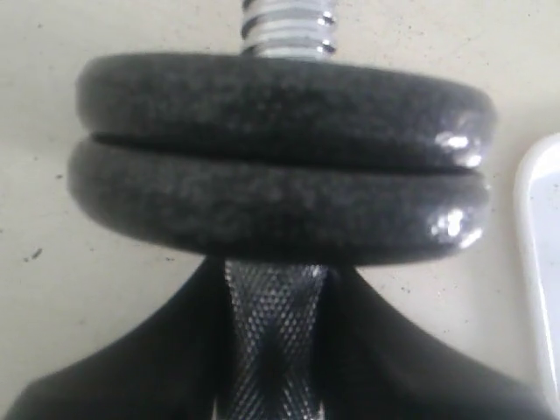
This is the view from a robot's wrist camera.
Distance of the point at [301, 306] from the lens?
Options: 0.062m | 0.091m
0.091m
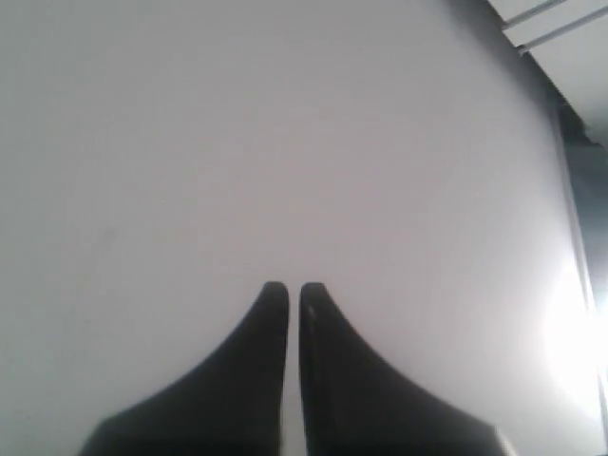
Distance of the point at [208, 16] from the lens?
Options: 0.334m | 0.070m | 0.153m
0.334m
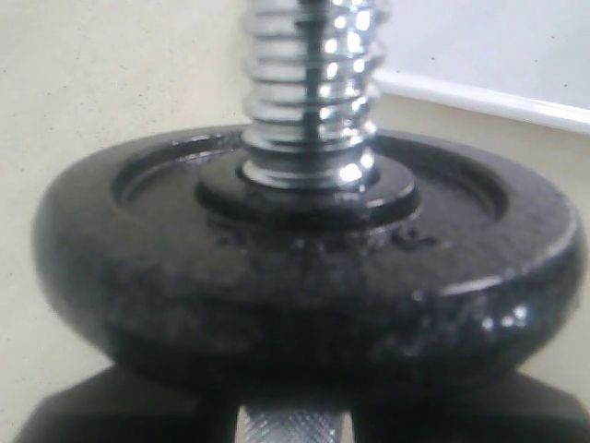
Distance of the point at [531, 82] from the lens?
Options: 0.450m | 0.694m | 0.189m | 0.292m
0.292m
